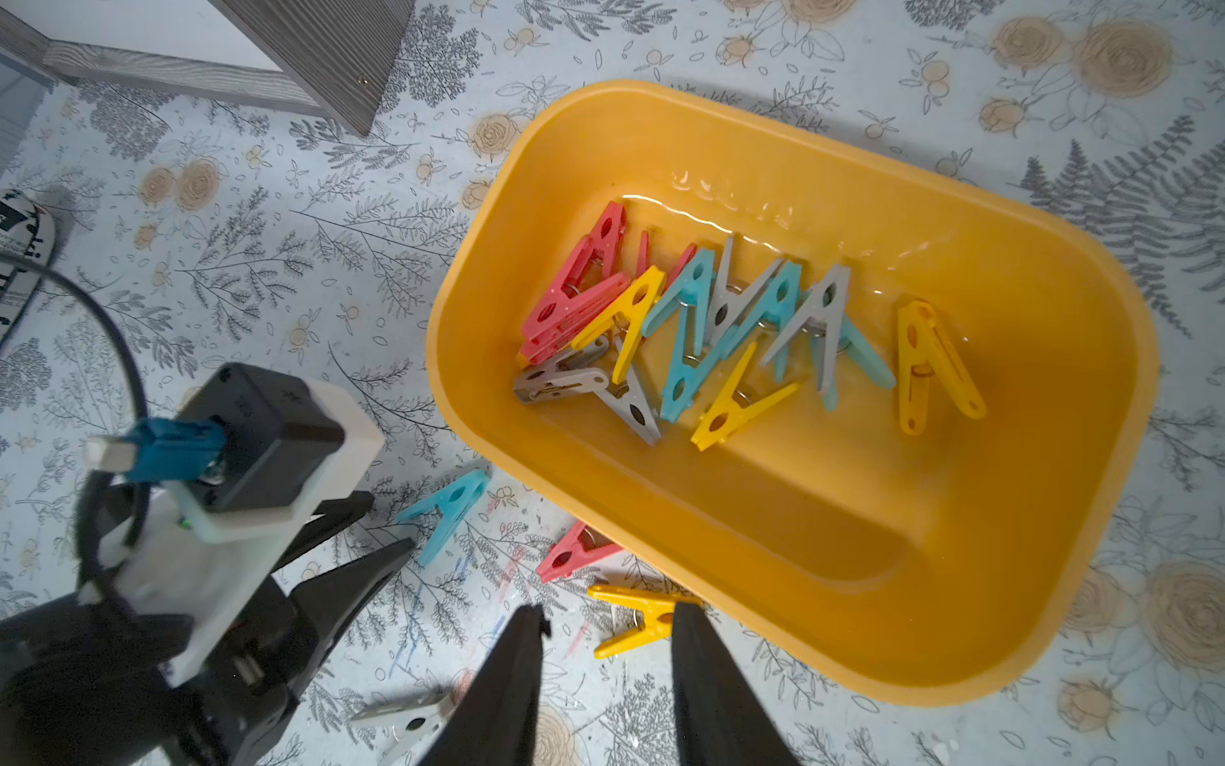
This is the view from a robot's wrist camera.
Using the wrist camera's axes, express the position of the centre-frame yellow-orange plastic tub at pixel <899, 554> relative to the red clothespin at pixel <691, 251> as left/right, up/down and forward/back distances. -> 89 mm to the right / 138 mm down / 31 mm back.
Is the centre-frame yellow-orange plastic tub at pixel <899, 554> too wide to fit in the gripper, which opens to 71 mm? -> Yes.
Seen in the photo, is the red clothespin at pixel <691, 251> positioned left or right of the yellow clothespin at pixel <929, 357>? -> Left.
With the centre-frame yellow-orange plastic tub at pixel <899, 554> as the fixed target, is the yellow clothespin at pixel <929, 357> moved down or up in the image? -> Down.
